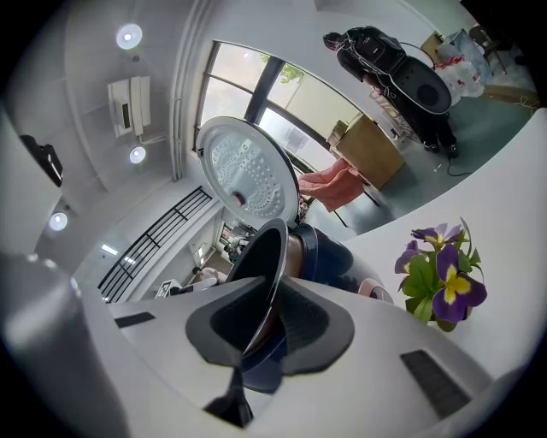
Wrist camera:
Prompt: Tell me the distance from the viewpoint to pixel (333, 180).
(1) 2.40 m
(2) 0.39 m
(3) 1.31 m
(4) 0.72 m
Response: (3)

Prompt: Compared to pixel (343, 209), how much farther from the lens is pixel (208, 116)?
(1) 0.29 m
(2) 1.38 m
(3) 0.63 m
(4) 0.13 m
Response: (2)

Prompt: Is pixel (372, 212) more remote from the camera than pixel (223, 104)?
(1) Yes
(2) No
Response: (2)

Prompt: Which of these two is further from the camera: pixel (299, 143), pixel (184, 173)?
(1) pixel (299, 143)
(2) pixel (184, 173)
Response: (2)

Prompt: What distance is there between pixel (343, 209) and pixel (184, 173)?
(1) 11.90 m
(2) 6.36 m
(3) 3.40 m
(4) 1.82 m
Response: (2)

